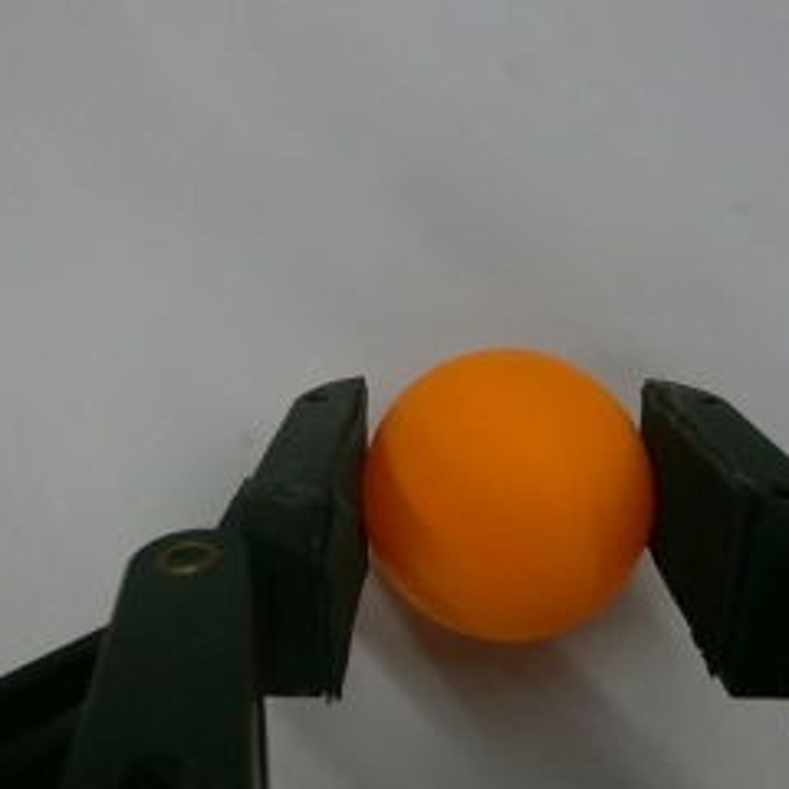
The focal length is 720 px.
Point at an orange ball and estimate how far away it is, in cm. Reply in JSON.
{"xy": [507, 494], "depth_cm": 7.3}
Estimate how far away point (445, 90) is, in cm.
15.0
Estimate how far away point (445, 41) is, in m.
0.154
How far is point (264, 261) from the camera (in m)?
0.133
